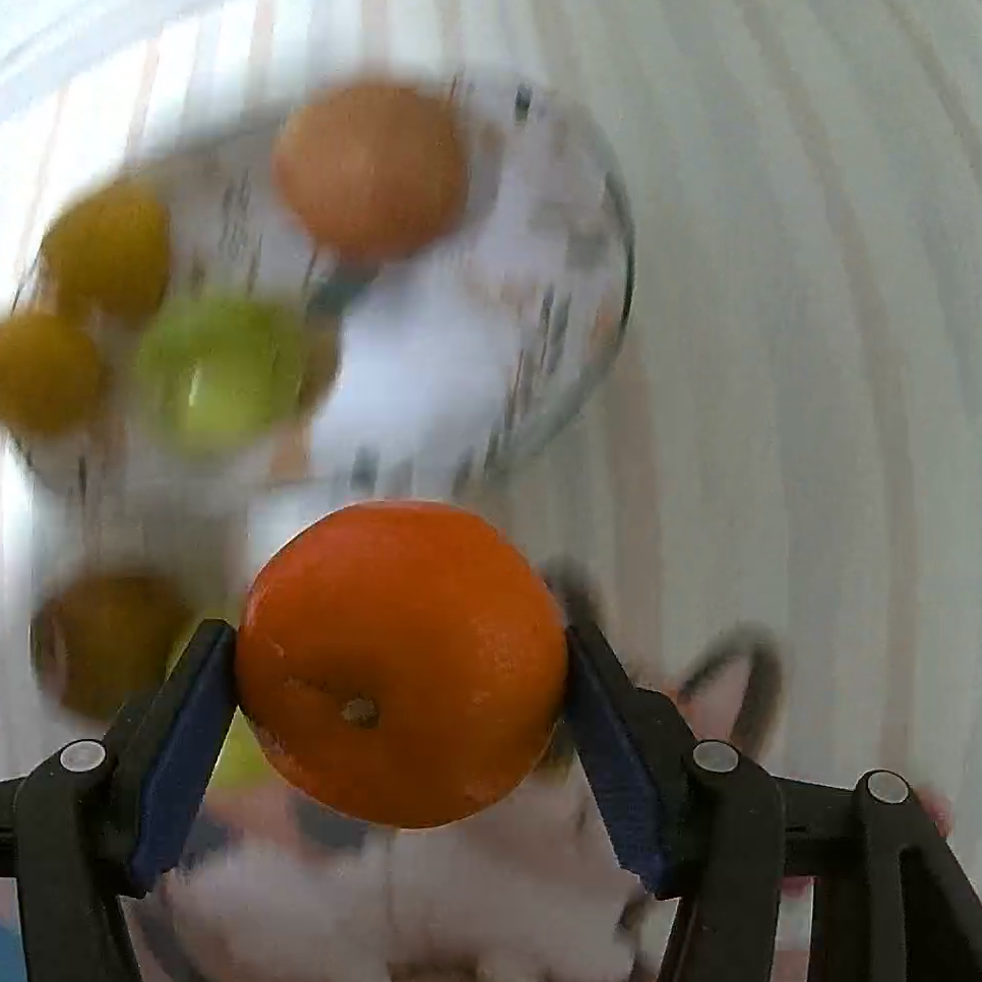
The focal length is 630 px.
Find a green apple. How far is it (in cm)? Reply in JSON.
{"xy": [224, 375], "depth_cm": 18.4}
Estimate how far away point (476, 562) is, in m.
0.100
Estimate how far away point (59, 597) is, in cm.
20.1
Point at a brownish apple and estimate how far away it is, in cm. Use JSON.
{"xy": [110, 643], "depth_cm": 19.1}
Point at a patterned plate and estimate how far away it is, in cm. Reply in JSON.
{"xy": [430, 350], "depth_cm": 21.1}
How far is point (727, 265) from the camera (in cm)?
18.7
